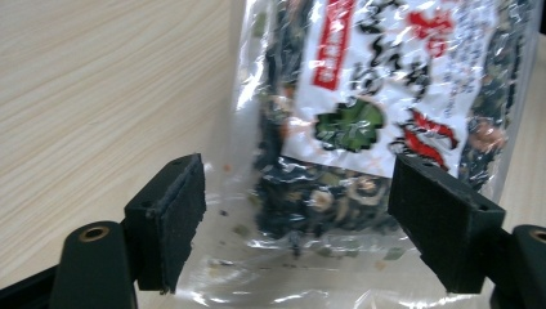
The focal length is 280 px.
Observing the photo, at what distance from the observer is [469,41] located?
5.51 inches

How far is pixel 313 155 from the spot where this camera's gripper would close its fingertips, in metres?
0.024

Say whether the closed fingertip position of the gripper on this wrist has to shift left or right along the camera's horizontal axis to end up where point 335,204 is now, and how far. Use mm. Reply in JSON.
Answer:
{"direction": "right", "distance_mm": 21}

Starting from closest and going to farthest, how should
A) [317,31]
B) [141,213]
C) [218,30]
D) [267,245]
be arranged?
1. [141,213]
2. [317,31]
3. [267,245]
4. [218,30]

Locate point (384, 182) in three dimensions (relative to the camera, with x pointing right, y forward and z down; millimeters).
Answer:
(54, 134, 14)

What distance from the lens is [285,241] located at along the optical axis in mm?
147

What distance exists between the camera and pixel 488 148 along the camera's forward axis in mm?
151

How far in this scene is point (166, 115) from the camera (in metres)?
0.202

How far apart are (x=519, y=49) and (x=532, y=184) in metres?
0.114

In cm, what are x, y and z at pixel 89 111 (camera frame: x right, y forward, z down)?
(-12.9, 19.6, -3.0)

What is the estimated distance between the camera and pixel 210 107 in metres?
0.211

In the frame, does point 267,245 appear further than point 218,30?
No

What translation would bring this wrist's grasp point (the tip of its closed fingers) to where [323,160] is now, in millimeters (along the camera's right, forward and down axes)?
(14, 22, -4)

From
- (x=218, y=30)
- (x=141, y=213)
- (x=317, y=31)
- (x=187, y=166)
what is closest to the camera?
(x=141, y=213)

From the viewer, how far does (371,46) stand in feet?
0.429

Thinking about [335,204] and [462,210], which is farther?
[335,204]

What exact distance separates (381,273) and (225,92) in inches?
6.55

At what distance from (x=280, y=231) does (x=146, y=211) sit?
90mm

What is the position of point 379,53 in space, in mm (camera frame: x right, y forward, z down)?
(51, 132, -48)

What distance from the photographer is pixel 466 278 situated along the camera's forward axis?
7.0cm

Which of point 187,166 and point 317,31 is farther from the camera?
point 317,31

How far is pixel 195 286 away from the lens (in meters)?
0.143

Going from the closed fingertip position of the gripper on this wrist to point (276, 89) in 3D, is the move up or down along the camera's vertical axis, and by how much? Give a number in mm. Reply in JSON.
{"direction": "up", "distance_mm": 37}

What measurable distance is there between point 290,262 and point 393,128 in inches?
3.54

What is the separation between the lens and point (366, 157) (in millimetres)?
137

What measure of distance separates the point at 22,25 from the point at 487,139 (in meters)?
0.357

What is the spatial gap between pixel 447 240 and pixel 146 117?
19.1 centimetres
